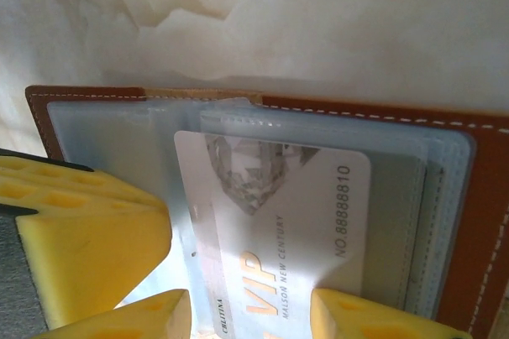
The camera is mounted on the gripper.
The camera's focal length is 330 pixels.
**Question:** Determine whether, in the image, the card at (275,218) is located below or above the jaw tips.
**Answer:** Above

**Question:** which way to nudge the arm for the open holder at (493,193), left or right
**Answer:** Right

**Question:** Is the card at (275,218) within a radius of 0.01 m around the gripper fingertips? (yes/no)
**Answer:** No

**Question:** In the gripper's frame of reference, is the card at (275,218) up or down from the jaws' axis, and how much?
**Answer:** Up: 0.025 m

